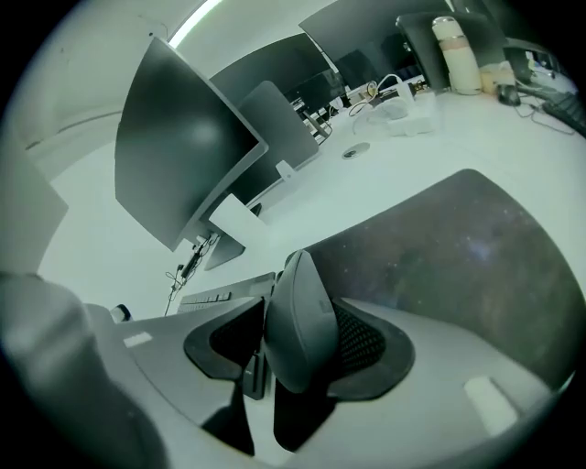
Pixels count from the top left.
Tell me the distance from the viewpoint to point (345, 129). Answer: The camera is 40.2cm from point (345, 129).
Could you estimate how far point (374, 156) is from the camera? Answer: Point (374, 156) sits about 20.8cm away.
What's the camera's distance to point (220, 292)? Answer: It's 20.9cm away.
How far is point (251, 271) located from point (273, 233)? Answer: Approximately 8.0cm.
